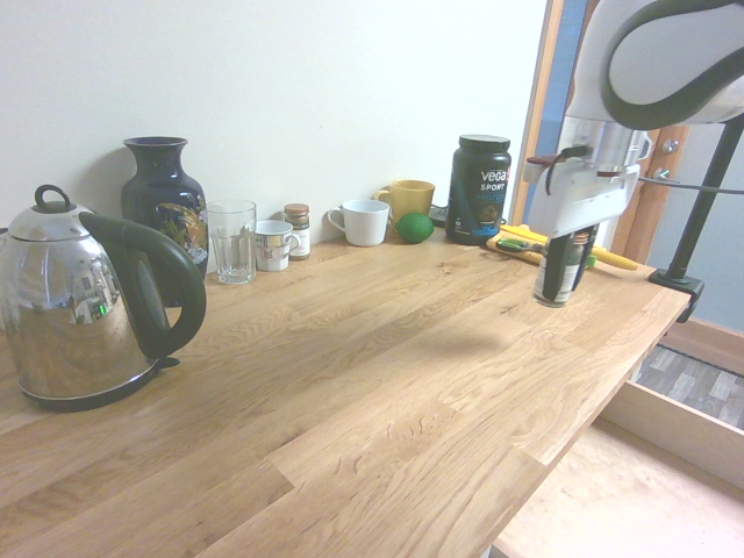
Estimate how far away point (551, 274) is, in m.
0.59
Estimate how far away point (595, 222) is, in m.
0.59
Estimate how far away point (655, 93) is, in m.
0.37
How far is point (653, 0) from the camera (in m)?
0.44
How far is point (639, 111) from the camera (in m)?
0.38
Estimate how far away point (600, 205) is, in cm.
56.4
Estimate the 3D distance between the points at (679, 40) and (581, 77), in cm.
15.4
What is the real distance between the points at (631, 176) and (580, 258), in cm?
12.2
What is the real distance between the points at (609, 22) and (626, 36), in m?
0.11
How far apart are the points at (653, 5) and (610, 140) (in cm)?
14.9
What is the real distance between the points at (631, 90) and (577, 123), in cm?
13.4
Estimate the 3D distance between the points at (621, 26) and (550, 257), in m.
0.27
